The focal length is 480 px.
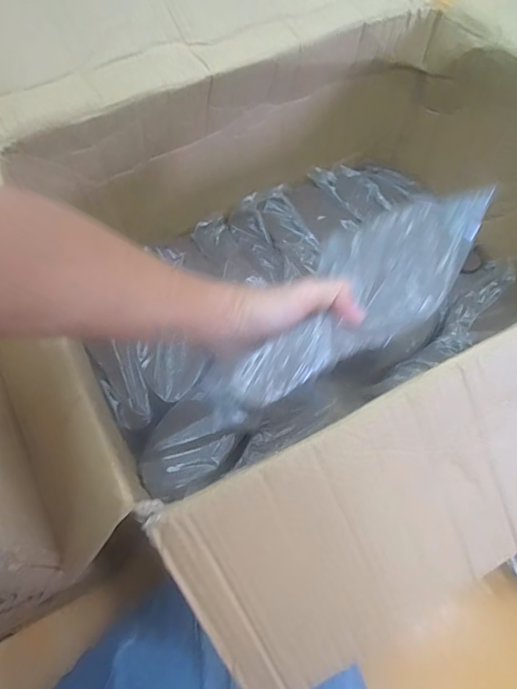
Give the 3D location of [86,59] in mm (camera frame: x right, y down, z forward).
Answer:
(-176, -293, 496)

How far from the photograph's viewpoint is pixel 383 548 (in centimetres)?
35.4

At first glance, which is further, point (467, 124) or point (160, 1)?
point (467, 124)

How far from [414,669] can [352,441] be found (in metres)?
0.410

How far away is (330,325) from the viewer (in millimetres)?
347

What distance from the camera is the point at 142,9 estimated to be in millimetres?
513

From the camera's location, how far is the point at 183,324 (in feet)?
1.012

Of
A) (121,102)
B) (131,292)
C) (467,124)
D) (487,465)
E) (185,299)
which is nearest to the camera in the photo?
(131,292)

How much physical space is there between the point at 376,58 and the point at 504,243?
0.301 metres

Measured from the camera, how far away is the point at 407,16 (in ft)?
1.903

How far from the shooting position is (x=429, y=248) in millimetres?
390

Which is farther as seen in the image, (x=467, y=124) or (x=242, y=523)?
(x=467, y=124)

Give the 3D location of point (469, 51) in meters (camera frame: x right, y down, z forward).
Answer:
(0.244, -0.339, 0.558)

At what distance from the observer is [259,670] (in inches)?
13.52

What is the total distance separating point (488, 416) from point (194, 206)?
0.498m

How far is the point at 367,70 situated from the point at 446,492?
1.748 feet

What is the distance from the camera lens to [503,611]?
23.17 inches

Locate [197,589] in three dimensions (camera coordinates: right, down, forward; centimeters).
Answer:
(-4.1, 16.1, 31.8)

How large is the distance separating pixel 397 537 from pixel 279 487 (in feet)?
0.355

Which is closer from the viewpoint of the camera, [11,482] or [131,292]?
[131,292]

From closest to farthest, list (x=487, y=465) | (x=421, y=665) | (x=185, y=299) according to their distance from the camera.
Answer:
(x=185, y=299), (x=487, y=465), (x=421, y=665)

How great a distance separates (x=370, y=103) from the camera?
67.9cm

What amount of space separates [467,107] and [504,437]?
463 mm
